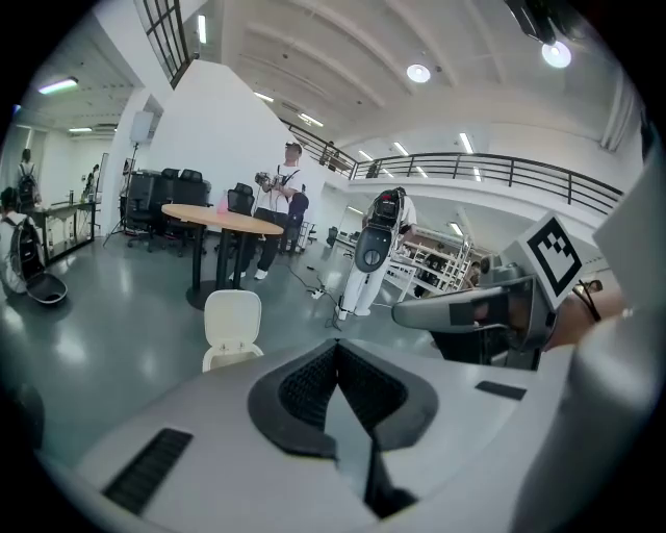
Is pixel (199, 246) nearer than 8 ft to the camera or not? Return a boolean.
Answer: true
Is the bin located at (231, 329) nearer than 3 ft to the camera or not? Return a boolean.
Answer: true
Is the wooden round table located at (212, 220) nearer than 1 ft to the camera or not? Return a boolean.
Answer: false
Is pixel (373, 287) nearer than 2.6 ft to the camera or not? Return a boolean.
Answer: false
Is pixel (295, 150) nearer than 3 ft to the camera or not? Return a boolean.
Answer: false
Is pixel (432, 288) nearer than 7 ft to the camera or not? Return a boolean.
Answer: false
